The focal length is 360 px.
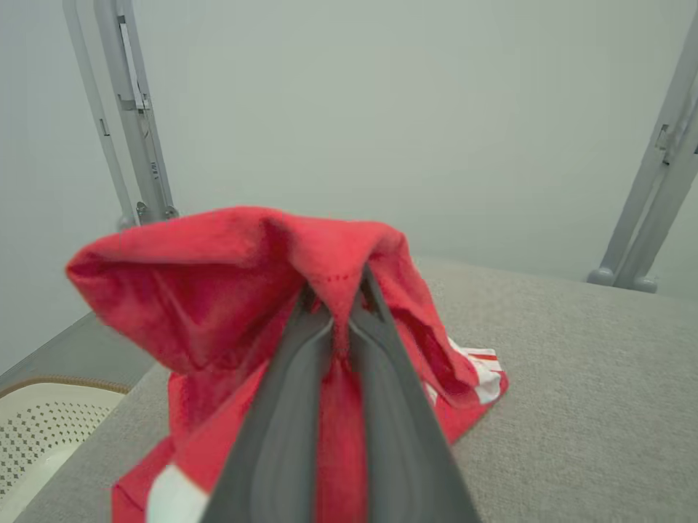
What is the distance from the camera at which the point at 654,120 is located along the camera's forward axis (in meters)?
0.551

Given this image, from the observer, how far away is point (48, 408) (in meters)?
0.553

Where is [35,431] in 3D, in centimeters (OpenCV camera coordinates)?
(-51.8, 28.4, 55.0)

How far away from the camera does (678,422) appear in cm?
24.8

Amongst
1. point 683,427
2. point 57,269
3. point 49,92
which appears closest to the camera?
point 683,427

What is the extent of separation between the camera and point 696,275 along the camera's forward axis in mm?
637

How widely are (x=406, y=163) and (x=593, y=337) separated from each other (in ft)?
1.511

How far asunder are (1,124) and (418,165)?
2.376 feet

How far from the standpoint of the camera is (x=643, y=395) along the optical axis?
26.7 centimetres

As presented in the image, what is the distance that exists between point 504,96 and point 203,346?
638 millimetres

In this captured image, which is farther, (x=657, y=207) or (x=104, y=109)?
(x=104, y=109)

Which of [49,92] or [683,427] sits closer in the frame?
[683,427]

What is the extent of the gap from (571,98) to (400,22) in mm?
300

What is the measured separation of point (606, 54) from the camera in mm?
526

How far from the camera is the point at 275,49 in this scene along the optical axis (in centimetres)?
64.7

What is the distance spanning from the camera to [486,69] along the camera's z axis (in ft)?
1.897

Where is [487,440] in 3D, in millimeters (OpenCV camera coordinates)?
(90, 116, 238)
